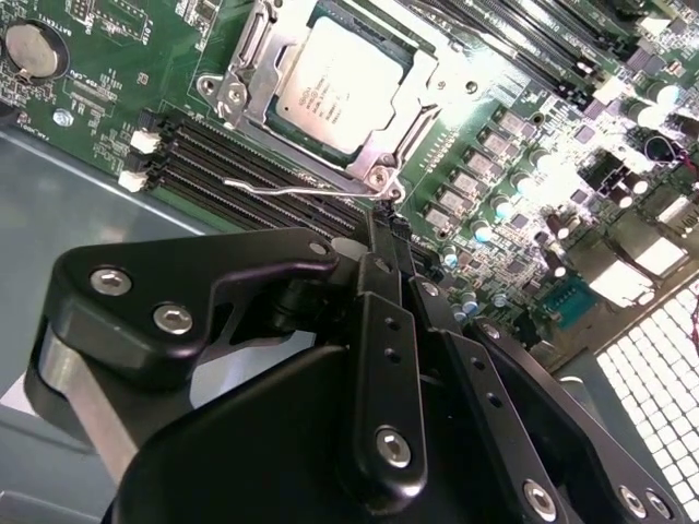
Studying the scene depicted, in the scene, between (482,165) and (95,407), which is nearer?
(95,407)

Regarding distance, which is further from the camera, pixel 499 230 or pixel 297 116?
pixel 499 230

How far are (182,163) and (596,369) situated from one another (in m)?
0.21

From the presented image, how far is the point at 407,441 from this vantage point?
2.58 inches

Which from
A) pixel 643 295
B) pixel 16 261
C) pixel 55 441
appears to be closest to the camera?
pixel 55 441

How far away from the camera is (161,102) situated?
7.32 inches

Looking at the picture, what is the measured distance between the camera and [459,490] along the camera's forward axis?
0.07 m

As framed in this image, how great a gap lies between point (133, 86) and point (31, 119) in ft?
0.18

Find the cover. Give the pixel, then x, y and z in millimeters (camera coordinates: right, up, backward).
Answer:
(419, 99), at (29, 65, -176)

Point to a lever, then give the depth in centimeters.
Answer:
(295, 189), 20.2 centimeters

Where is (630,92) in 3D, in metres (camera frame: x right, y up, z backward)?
(0.114, 0.068, -0.173)

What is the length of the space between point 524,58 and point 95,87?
17.9 cm

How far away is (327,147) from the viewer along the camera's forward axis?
0.19 metres

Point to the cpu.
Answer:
[336, 85]

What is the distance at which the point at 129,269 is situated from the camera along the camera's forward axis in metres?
0.08

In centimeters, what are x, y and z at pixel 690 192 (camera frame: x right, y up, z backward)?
(14.5, 2.8, -18.1)

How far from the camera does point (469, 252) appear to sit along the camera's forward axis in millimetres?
218

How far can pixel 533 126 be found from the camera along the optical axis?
183 mm

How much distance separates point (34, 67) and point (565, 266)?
10.12 inches

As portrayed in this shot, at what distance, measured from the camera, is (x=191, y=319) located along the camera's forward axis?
72 mm
